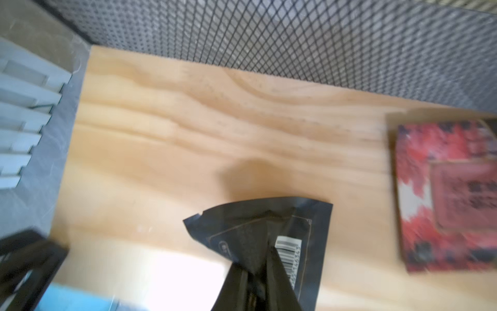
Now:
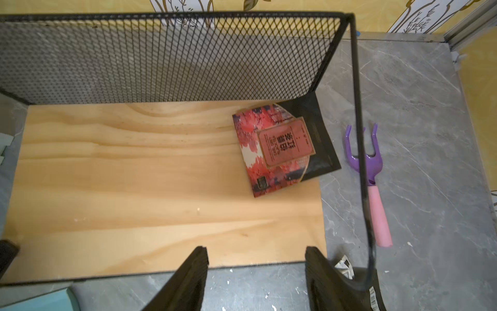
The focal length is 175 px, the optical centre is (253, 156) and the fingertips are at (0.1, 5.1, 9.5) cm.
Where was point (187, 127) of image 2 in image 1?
[311, 127]
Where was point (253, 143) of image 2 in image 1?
[420, 182]
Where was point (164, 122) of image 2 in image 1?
[277, 111]
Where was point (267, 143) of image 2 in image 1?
[444, 187]
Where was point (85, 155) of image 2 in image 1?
[159, 137]
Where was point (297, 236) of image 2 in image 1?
out of view
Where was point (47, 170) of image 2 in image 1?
[110, 148]
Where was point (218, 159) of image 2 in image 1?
[354, 192]
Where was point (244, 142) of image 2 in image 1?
[406, 175]
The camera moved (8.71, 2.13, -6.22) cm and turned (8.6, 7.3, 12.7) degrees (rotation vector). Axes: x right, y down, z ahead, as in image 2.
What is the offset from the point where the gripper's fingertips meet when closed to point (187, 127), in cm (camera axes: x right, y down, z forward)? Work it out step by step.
In image 1: (311, 127)
Lens distortion: small
Without the rotation = (311, 127) rotated by (-8.6, -7.3, -12.7) degrees = (282, 145)
Shift in x = 282 - 187 = 95 px
Pixels from centre = 282 - 253 = 29 px
Depth = (focal length × move right - pixels from centre × move ahead) / shift = (175 × 8.71 - 29 × (-6.22)) / 95 = (1524.25 - (-180.38)) / 95 = 1704.63 / 95 = 17.9 cm
Right of the camera ≈ -6.8 cm
Down from the camera ≈ -2.8 cm
From the fingertips = (right, down, depth) - fingertips = (-6.8, -2.8, 17.9) - (0.1, 5.1, 9.5) = (-6.9, -7.9, 8.4) cm
Would the fingertips close on that exact spot? no
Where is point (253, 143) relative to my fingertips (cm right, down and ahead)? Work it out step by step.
In image 1: (420, 182)
Lens distortion: small
Without the rotation = (420, 182) rotated by (-8.6, -7.3, -12.7) degrees = (388, 173)
Shift in x = 388 - 253 = 135 px
Pixels from centre = 388 - 253 = 135 px
Depth = (focal length × move right - pixels from centre × move ahead) / shift = (175 × 8.71 - 135 × (-6.22)) / 135 = (1524.25 - (-839.7)) / 135 = 2363.95 / 135 = 17.5 cm
Right of the camera ≈ 0.0 cm
Down from the camera ≈ -1.1 cm
From the fingertips = (right, down, depth) - fingertips = (0.0, -1.1, 17.5) - (0.1, 5.1, 9.5) = (-0.1, -6.2, 8.0) cm
Would the fingertips close on that exact spot? no
